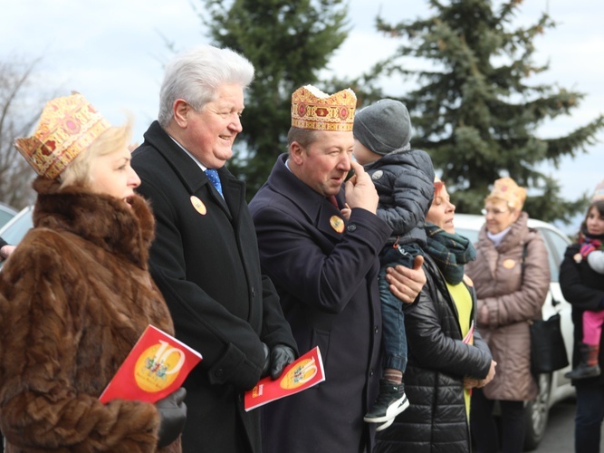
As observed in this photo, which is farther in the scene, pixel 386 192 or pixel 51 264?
pixel 386 192

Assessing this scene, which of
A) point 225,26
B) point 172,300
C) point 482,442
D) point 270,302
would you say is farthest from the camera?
point 225,26

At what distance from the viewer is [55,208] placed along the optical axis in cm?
243

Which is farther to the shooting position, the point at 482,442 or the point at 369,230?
the point at 482,442

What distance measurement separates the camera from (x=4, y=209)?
29.5 ft

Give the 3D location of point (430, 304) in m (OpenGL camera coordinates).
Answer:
(0.61, -0.37, -4.13)

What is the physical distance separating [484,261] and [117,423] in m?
4.80

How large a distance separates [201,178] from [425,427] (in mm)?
1744

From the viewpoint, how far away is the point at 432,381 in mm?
4109

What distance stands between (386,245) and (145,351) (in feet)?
6.41

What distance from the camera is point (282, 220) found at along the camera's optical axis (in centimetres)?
349

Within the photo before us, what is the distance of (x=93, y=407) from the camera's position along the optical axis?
223 cm

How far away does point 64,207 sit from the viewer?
2.42 m

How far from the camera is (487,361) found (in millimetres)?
4251

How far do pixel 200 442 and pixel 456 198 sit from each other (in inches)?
644

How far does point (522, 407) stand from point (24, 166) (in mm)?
21741

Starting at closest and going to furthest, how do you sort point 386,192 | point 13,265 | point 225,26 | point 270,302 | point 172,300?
point 13,265 < point 172,300 < point 270,302 < point 386,192 < point 225,26

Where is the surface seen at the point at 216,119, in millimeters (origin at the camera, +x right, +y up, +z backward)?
(-304, 383, -3086)

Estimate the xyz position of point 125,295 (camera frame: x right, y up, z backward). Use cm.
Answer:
(-49, -19, -242)

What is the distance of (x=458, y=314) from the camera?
4262 millimetres

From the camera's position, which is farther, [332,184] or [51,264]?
[332,184]

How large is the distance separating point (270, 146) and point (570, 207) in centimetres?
705

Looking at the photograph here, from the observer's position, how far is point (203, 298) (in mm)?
2797
